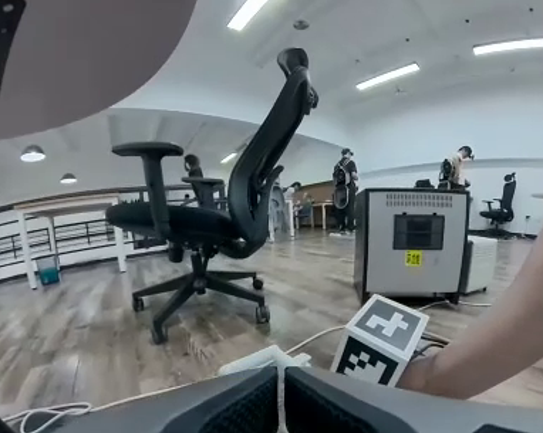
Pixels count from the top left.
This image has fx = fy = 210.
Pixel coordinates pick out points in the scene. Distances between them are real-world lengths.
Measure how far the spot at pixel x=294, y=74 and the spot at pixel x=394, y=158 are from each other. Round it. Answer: About 16 ft apart.
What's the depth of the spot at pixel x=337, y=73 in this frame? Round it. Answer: Around 13 ft.
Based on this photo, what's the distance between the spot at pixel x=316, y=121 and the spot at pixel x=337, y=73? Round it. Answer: Around 4 ft, point to point.
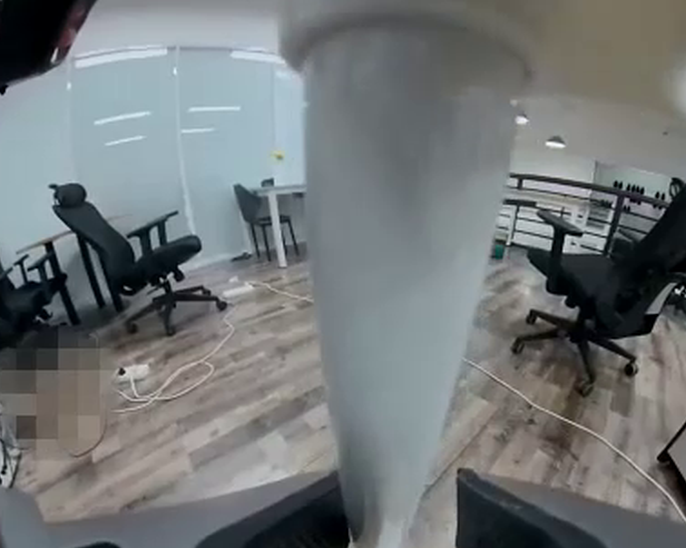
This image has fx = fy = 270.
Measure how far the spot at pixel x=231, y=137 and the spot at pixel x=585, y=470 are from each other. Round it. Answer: About 12 ft apart.
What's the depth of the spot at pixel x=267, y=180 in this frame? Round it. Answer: Around 9 ft.
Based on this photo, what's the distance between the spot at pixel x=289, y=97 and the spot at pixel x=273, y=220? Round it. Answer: Around 6 ft, point to point.
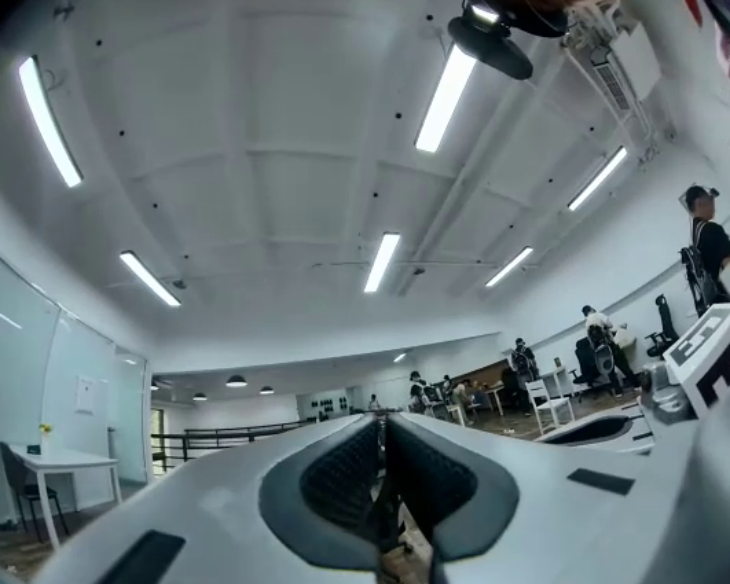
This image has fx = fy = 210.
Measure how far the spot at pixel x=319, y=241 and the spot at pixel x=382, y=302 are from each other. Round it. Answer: About 6 ft apart.
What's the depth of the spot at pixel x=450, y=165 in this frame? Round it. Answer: Around 8 ft.
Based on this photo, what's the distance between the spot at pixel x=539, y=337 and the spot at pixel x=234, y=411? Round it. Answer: Around 23 ft, point to point.
